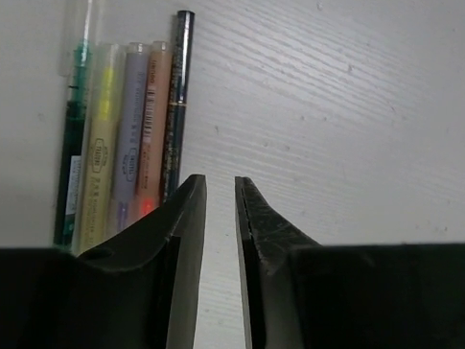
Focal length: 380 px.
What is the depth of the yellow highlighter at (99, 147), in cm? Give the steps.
Physical span ≈ 1.3 cm
Opposite edges: (87, 147), (114, 149)
Span in pixels = sqrt((114 - 87)^2 + (149 - 147)^2) = 27 px
Depth = focal length * physical span / span in pixels = 380 * 1.3 / 27 = 18.3 cm
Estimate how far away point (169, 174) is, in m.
0.203
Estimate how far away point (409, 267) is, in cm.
3.3
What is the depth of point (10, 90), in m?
0.184
